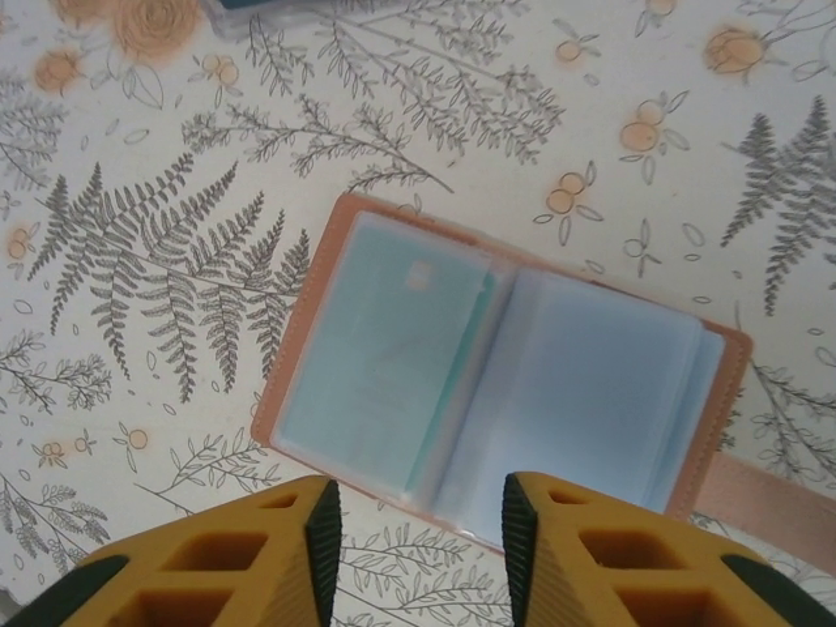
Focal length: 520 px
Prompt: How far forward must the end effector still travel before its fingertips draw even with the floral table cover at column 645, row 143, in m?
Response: 0.128 m

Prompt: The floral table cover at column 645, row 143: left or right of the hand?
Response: Right

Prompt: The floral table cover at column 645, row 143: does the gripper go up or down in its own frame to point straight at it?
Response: Up

